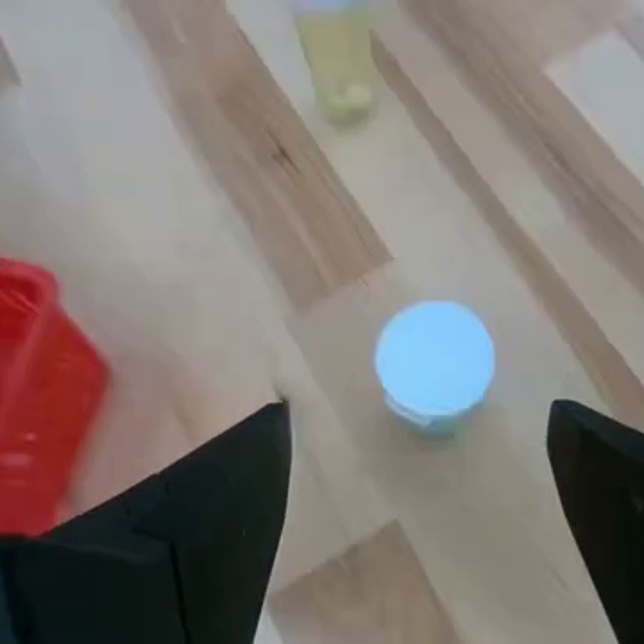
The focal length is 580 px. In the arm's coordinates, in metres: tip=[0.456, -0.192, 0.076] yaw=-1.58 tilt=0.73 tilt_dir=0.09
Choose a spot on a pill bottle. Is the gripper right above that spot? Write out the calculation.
Pill bottle: pixel (435, 364)
Spot straight below the gripper: (430, 479)
Offset right in the image ~ 0.003 m
Offset up in the image ~ 0.016 m
Image right, in the arm's axes = (cos(yaw), sin(yaw)) = (cos(-1.58), sin(-1.58)) = (-0.009, -1.000)
Image up, in the arm's axes = (-sin(yaw), cos(yaw)) = (1.000, -0.009)
Move = offset right * image right + offset up * image up = 0.003 * (-0.009, -1.000) + 0.016 * (1.000, -0.009) = (0.016, -0.003) m
New position = tip + move = (0.456, -0.192) + (0.016, -0.003) = (0.472, -0.195) m
Length of the move = sqrt(0.016**2 + (-0.003)**2) = 0.016 m
Lined up (within 0.02 m)? 0.016 < 0.02, so yes
